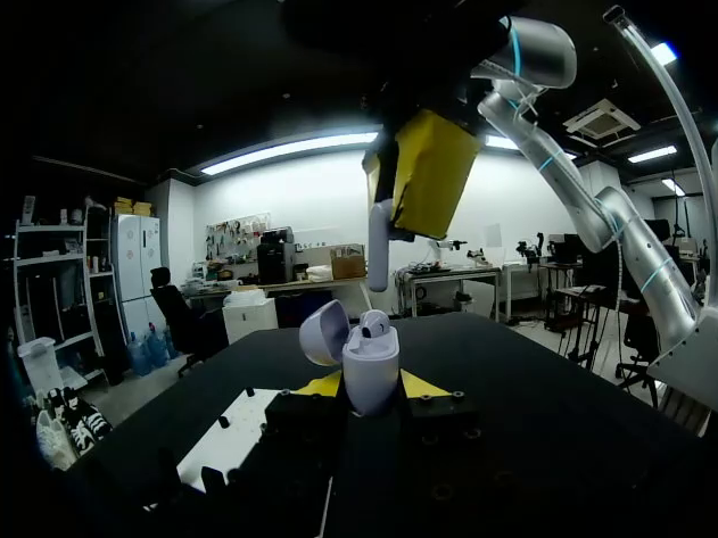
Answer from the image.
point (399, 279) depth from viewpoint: 2.7 m
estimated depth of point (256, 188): 3.2 m
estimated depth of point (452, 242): 2.6 m
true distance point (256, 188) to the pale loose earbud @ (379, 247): 3.7 m
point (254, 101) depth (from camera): 2.4 m
